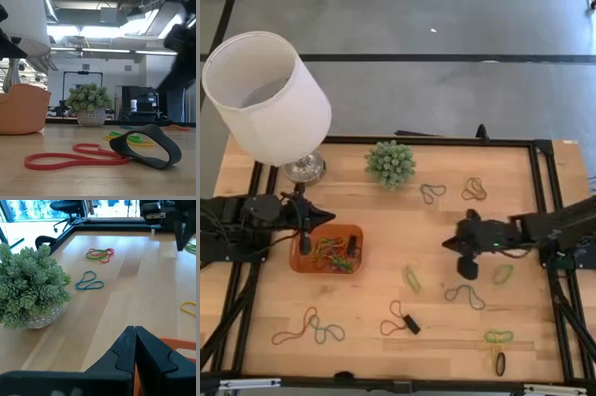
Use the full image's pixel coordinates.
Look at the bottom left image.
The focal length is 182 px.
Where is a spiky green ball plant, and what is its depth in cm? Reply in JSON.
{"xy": [20, 287], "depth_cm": 25.9}
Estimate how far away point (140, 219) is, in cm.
72.1
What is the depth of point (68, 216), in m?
3.293
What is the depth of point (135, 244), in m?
0.593
